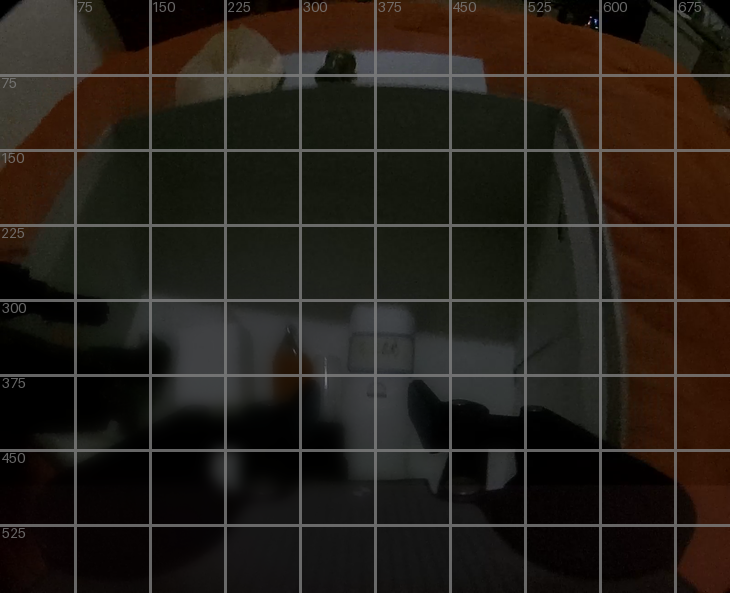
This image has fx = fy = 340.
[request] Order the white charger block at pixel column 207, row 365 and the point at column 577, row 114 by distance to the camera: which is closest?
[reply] the white charger block at pixel column 207, row 365
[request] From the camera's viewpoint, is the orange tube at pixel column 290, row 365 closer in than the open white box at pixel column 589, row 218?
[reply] no
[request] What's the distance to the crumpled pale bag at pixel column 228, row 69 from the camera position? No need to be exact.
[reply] approx. 31 centimetres
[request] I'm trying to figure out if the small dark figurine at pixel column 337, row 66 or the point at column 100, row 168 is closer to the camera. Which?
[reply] the point at column 100, row 168
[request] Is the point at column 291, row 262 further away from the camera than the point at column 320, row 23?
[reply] no
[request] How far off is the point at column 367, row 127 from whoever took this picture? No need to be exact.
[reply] approx. 21 centimetres
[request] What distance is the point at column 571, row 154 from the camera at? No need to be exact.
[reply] approx. 15 centimetres
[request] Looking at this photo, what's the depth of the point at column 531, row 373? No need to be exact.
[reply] approx. 19 centimetres
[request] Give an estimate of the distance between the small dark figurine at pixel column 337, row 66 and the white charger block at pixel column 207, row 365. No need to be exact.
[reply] approx. 34 centimetres
